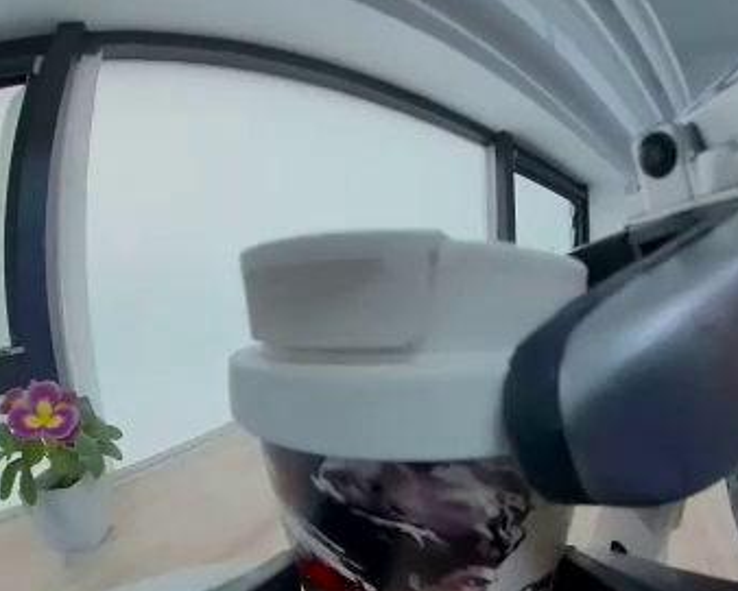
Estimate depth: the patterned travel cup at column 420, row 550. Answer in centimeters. 5.0 centimeters or so.
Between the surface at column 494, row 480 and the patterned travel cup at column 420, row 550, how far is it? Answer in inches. I'd say 0.8 inches.
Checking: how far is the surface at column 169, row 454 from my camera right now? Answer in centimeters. Estimated at 42.2 centimeters.
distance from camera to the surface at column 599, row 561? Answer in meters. 0.057 meters, roughly.
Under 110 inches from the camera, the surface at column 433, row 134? Yes.
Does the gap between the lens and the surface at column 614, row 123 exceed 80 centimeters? Yes.
